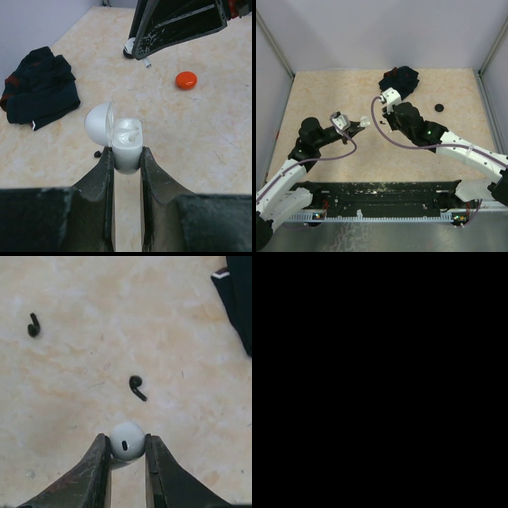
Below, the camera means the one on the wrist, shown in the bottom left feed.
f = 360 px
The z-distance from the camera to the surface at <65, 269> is 46 cm.
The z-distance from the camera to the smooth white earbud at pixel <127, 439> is 14 cm.
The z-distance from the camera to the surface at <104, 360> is 42 cm.
